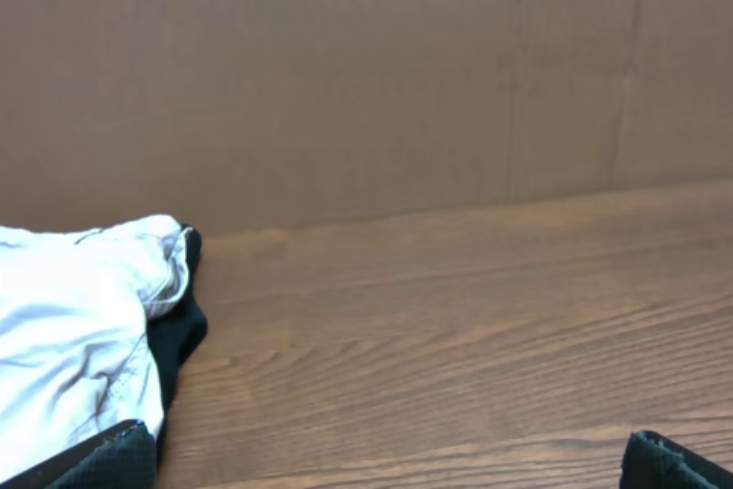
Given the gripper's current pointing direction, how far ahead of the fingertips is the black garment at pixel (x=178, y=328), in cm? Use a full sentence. Only counting the approach direction, the black garment at pixel (x=178, y=328) is forward of the fingertip plane by 26.6 cm.
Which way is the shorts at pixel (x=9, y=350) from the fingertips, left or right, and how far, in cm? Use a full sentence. The lateral move that lines the hand up with the shorts at pixel (x=9, y=350) is 22.8 cm left.
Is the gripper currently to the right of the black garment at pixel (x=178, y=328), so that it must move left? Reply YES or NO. YES.
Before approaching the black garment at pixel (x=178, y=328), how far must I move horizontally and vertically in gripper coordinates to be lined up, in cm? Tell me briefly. The gripper should go 17.3 cm left and 14.2 cm down.
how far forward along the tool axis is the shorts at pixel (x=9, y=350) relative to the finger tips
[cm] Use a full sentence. Projected onto the approach axis, the distance from the fingertips to the shorts at pixel (x=9, y=350) comes to 17.0 cm.
